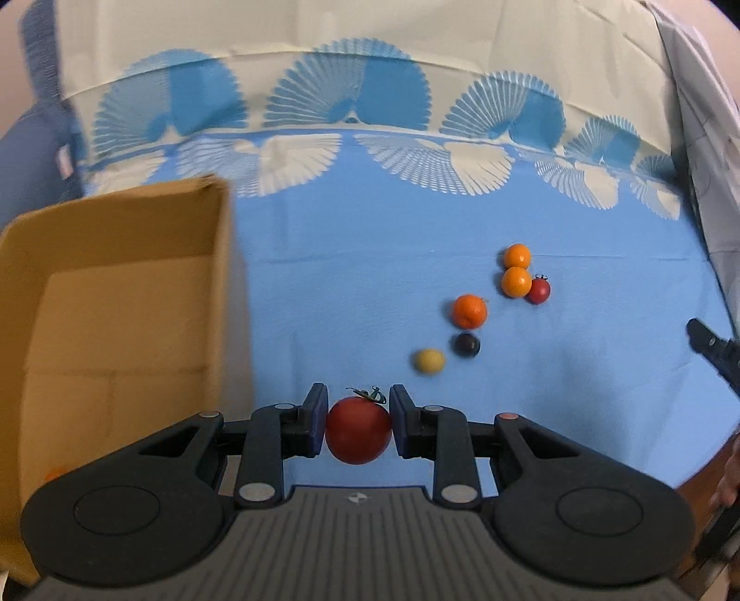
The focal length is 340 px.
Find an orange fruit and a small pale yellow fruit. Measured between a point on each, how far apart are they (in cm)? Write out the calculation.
Orange fruit: pixel (468, 309), depth ≈ 34.1 cm
Small pale yellow fruit: pixel (430, 359), depth ≈ 32.3 cm
Difference in the image plane ≈ 6.5 cm
Depth difference = 34.1 − 32.3 = 1.8 cm
Total distance = √(difference in the image plane² + depth difference²) = √(6.5² + 1.8²) = 6.7 cm
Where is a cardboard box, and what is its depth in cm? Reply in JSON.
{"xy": [124, 320], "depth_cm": 29.2}
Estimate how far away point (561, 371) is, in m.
0.34
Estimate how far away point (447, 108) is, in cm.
49.6
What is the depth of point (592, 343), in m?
0.37
